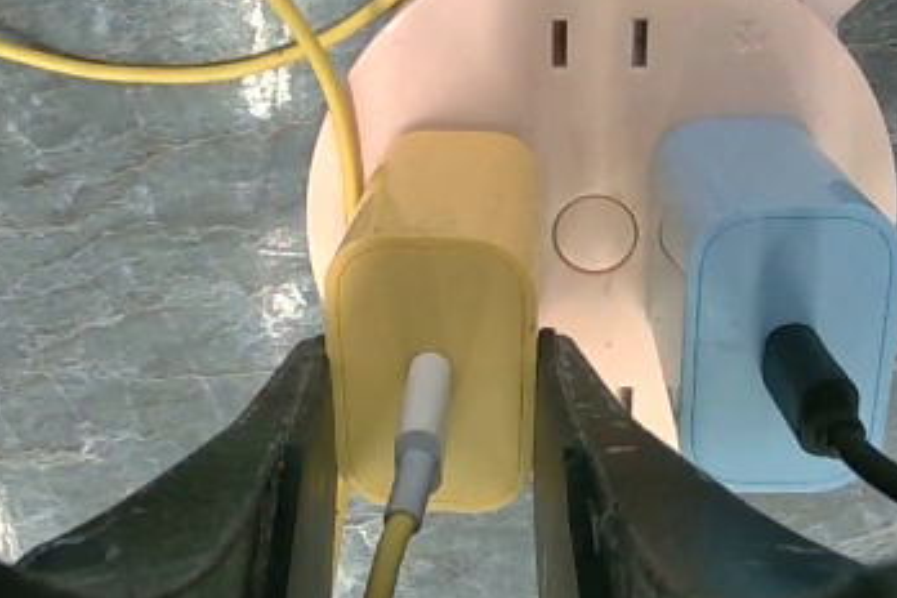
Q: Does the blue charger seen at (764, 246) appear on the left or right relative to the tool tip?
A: right
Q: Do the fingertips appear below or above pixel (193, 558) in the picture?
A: above
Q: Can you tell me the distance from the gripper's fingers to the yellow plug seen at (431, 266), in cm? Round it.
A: 3 centimetres
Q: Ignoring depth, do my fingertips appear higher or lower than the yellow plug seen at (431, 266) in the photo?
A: lower
